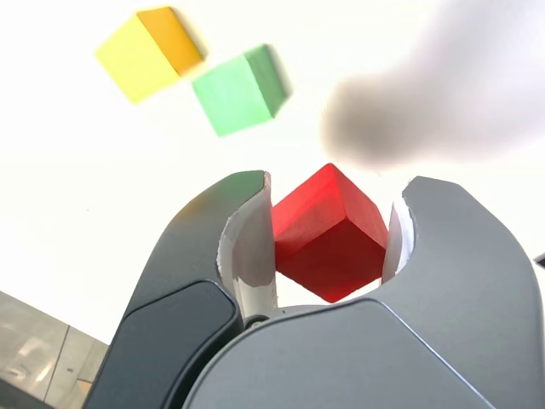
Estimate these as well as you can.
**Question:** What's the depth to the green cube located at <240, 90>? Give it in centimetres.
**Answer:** Roughly 18.6 centimetres.

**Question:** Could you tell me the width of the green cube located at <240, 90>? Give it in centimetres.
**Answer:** Roughly 3.8 centimetres.

